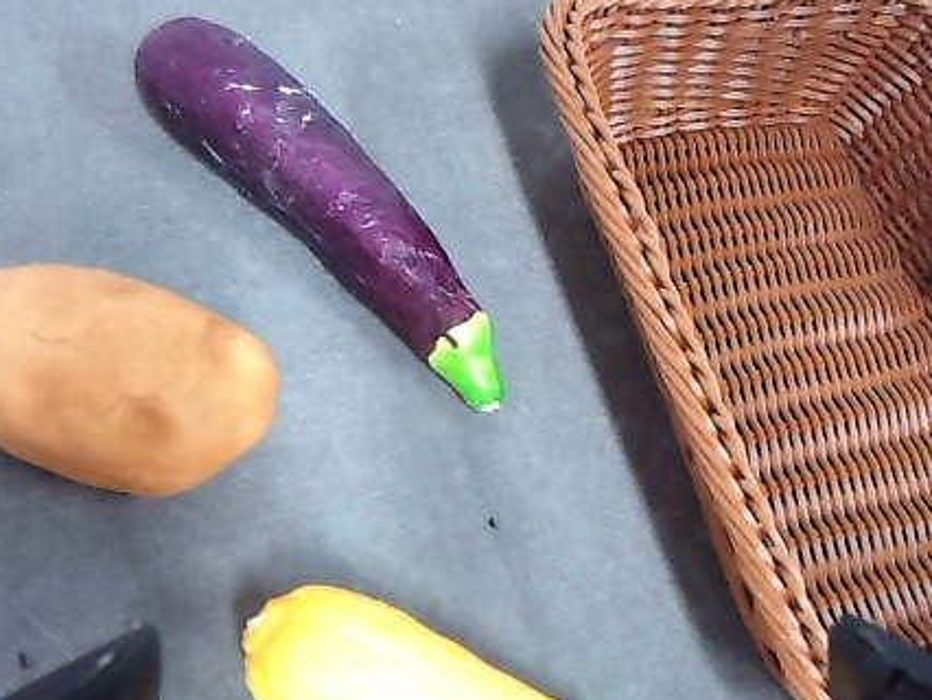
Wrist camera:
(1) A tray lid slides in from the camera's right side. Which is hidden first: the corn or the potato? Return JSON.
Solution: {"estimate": "the corn"}
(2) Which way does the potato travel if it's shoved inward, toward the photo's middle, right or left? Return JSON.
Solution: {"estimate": "right"}
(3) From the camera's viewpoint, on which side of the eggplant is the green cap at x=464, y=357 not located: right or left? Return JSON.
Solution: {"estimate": "left"}
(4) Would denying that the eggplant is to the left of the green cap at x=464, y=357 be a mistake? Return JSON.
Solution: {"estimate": "yes"}
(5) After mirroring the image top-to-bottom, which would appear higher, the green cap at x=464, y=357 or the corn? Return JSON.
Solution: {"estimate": "the corn"}
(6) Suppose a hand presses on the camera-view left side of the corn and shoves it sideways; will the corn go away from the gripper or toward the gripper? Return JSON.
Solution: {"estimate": "toward the gripper"}
